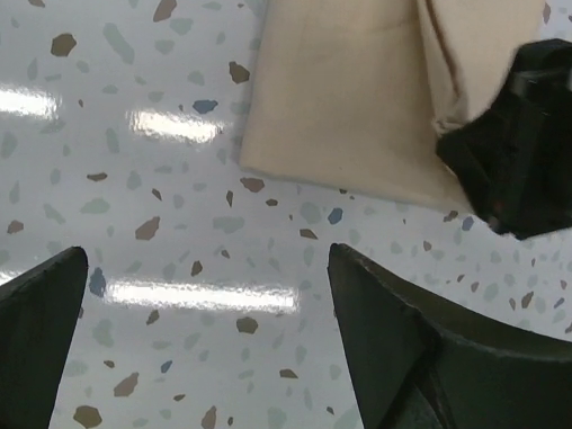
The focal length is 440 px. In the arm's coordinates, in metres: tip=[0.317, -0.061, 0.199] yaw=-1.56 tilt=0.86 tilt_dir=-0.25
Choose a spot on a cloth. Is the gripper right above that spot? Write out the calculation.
Cloth: at (403, 6)
Going straight down, the gripper lands at: (147, 206)
Error right in the picture ≈ 0.199 m
Error up in the picture ≈ 0.158 m
Picture right, in the arm's axes = (cos(yaw), sin(yaw)) = (cos(-1.56), sin(-1.56)) = (0.011, -1.000)
Picture up, in the arm's axes = (-sin(yaw), cos(yaw)) = (1.000, 0.011)
Move = error right * picture right + error up * picture up = 0.199 * (0.011, -1.000) + 0.158 * (1.000, 0.011) = (0.160, -0.197) m
Target = tip + move = (0.317, -0.061) + (0.160, -0.197) = (0.477, -0.258) m
Distance to move = sqrt(0.160^2 + (-0.197)^2) = 0.254 m
Lined up (within 0.02 m)? 0.254 >= 0.02, so no
